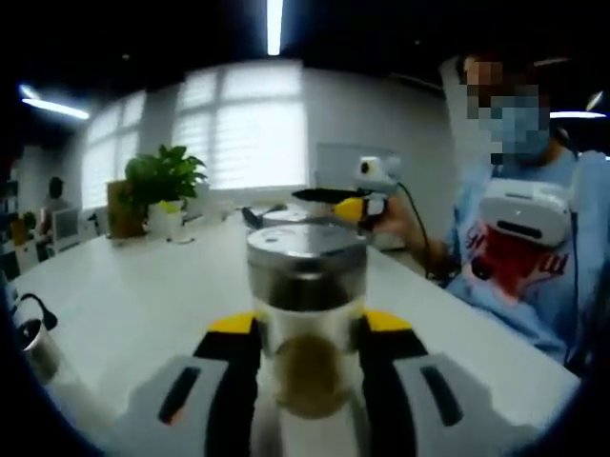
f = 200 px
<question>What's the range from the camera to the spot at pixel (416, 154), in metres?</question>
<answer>roughly 2.420 metres</answer>
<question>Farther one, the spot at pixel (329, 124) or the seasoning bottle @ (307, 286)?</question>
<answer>the spot at pixel (329, 124)</answer>
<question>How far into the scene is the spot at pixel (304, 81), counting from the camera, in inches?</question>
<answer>roughly 82.1 inches</answer>
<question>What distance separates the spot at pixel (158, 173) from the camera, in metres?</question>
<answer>roughly 0.578 metres</answer>
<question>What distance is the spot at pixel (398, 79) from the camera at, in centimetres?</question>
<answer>roughly 218.1 centimetres</answer>
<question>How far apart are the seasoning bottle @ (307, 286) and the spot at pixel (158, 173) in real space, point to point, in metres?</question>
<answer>roughly 0.799 metres</answer>
